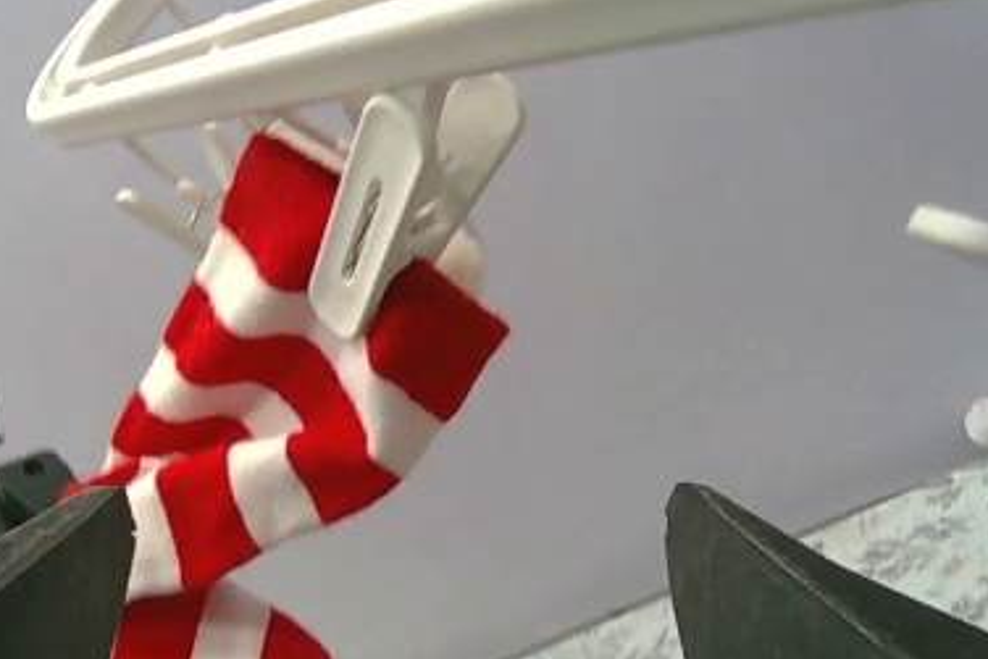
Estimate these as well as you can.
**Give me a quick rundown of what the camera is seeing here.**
A red and white striped sock hangs from a white plastic drying rack, held by a peg. Two dark gripper jaws reach in from the bottom corners, open. Behind everything is a plain greyish wall, with a mottled pale surface at lower right.

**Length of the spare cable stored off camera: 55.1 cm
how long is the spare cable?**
55.1 cm

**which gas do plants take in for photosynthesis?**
Carbon dioxide

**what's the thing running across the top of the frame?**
It's the white plastic frame of a hanging drying rack.

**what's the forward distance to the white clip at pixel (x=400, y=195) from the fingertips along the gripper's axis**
It's 55 mm.

